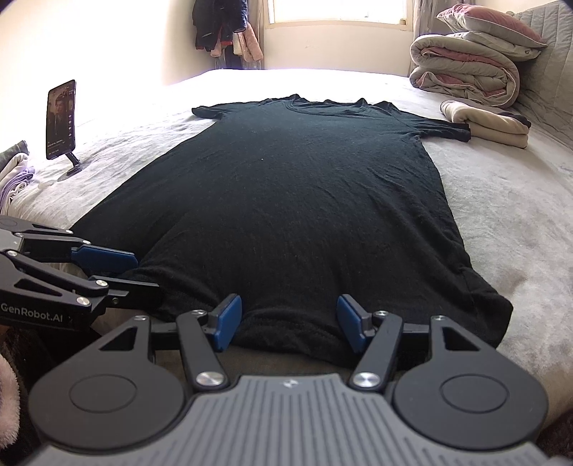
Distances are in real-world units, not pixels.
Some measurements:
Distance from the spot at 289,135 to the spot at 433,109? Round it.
18 in
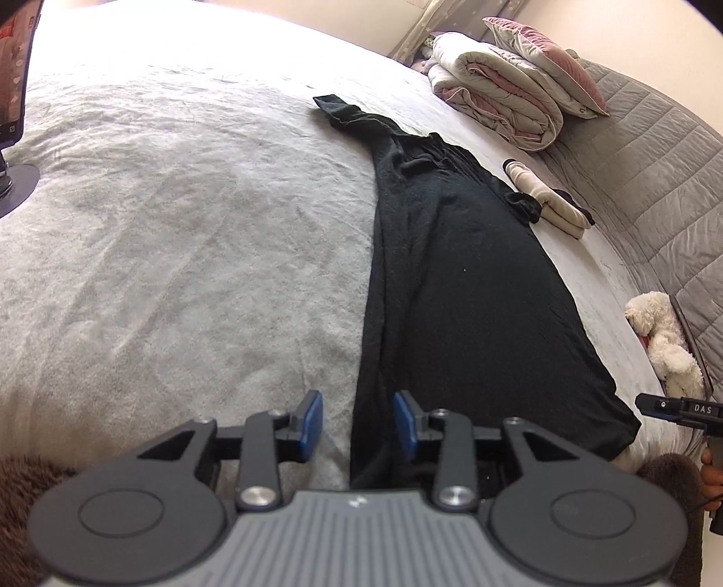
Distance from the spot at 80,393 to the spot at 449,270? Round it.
11 in
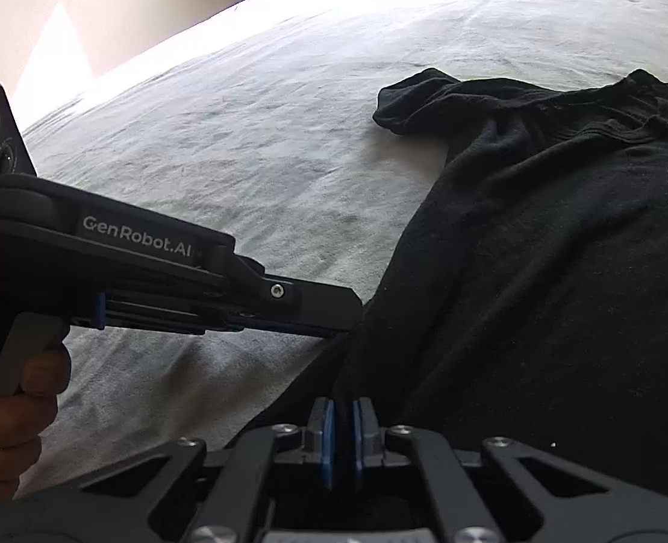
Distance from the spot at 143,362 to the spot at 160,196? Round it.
7 in
